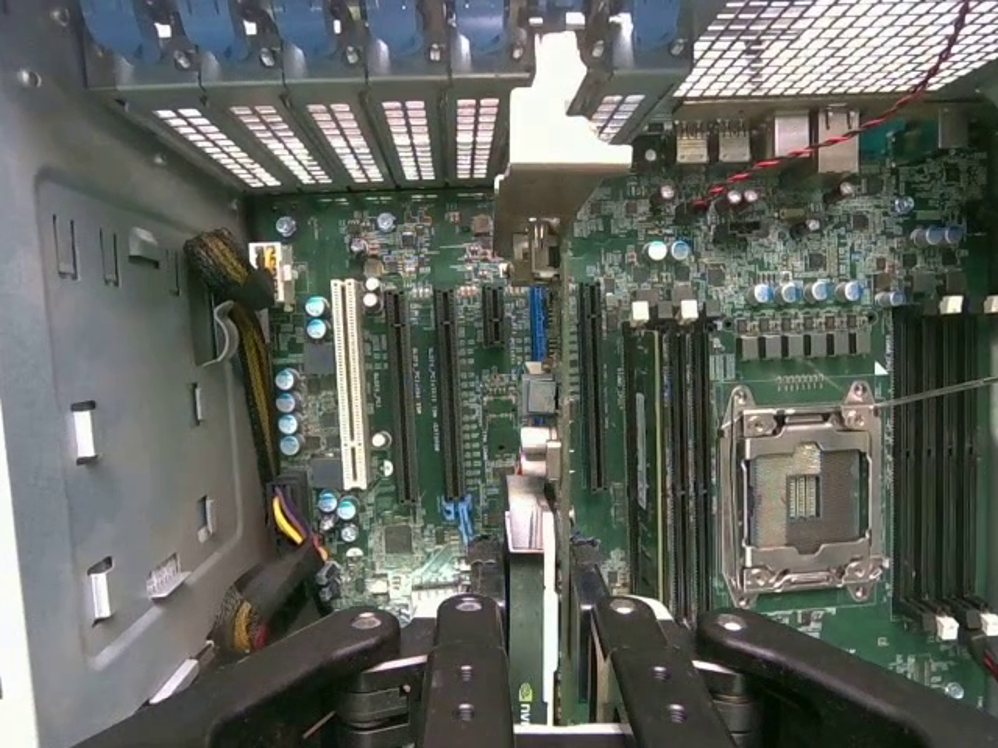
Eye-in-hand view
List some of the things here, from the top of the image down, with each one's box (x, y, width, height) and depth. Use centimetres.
1. green computer motherboard: [253, 139, 736, 564], 26.6 cm
2. black cable bundle: [184, 229, 94, 254], 18.9 cm
3. silver CPU socket: [717, 382, 170, 226], 27.3 cm
4. black cable bundle: [212, 542, 112, 114], 19.5 cm

